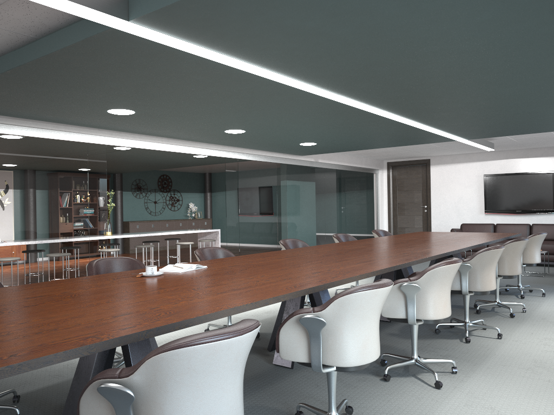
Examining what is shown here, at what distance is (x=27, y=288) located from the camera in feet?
8.11

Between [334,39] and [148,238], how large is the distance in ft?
35.6

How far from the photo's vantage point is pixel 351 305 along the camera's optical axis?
205cm

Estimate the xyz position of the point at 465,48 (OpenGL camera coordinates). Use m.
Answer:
(1.12, 0.95, -2.86)

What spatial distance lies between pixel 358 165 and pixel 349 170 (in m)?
0.29

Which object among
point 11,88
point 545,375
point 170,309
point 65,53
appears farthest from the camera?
point 11,88

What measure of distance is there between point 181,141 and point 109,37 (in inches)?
153

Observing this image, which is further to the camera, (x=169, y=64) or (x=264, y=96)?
(x=264, y=96)

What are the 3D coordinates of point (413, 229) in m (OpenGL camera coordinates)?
(3.15, -0.51, -11.07)

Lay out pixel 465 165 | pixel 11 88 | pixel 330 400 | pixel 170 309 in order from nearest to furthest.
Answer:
pixel 170 309
pixel 330 400
pixel 11 88
pixel 465 165

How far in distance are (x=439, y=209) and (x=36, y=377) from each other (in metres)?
9.17

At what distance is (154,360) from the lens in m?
1.26

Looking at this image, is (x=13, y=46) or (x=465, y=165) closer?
(x=13, y=46)

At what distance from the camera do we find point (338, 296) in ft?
6.72

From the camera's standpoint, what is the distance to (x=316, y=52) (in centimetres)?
289

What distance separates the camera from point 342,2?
2196 millimetres

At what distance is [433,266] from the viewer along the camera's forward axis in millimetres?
2885

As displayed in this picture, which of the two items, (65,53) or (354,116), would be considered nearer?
(65,53)

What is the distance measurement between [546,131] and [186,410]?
6320 mm

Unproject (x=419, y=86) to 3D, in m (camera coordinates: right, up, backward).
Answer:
(1.11, 0.95, -3.75)

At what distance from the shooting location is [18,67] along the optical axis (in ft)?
10.1

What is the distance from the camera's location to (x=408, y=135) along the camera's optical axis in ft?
21.0

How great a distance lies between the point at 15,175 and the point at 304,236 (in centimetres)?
523
